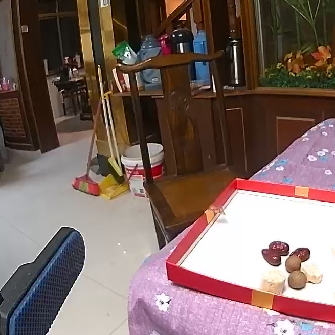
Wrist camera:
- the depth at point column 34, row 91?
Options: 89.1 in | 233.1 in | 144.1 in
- 144.1 in
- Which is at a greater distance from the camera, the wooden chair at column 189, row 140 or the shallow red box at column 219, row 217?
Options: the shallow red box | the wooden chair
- the wooden chair
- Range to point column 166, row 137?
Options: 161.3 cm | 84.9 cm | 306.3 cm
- 161.3 cm
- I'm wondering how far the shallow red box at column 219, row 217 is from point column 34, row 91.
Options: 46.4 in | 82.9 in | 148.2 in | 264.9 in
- 148.2 in
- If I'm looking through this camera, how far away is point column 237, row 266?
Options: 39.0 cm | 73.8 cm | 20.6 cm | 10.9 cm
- 39.0 cm
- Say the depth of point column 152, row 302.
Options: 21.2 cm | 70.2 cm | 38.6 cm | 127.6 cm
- 38.6 cm
